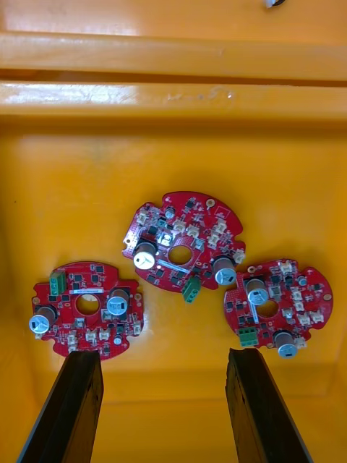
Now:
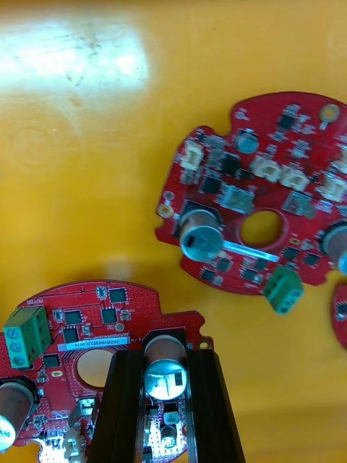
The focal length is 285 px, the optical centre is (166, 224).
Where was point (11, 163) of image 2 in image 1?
[47, 208]
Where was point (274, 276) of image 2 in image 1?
[187, 282]
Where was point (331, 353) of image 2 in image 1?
[225, 333]
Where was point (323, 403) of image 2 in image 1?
[222, 366]
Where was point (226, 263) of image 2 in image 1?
[161, 272]
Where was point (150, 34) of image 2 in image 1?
[127, 154]
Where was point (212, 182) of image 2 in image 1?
[153, 229]
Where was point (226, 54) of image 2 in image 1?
[164, 167]
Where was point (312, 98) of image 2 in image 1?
[202, 195]
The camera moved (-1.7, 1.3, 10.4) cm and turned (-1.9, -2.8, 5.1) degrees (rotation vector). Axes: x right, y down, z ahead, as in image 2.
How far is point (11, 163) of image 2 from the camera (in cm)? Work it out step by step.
Match in image 1: (47, 208)
Lens distortion: small
With the camera's turn undone = (47, 208) rotated by (1.9, 2.8, -5.1) degrees = (61, 209)
Disparity in x = 61 - 11 = 50 px
Pixels from centre = 61 - 166 = -105 px
Depth = (focal length * move right - pixels from centre * move ahead) / disparity = (285 * (-1.7) - (-105) * 10.4) / 50 = (-484.5 - (-1092)) / 50 = 607.5 / 50 = 12.2 cm
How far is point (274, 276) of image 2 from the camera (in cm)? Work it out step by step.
Match in image 1: (187, 282)
Lens distortion: small
With the camera's turn undone = (187, 282) rotated by (1.9, 2.8, -5.1) degrees = (206, 270)
Disparity in x = 206 - 274 = -68 px
Pixels from centre = 206 - 166 = 40 px
Depth = (focal length * move right - pixels from centre * move ahead) / disparity = (285 * (-1.7) - 40 * 10.4) / (-68) = (-484.5 - 416) / (-68) = -900.5 / (-68) = 13.2 cm
